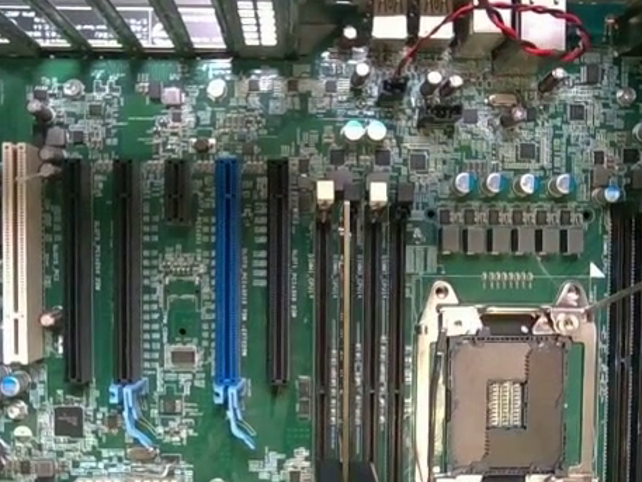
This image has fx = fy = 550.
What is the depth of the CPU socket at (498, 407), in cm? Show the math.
True size ≈ 7.9 cm
Edge pixels: (413, 407), (596, 407)
Apparent size = 596 - 413 = 183 px
Depth = focal length × true size / apparent size = 550 × 7.9 / 183 = 23.7 cm
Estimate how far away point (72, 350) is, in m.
0.223
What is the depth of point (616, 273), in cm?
23.1
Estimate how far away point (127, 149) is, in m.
0.228
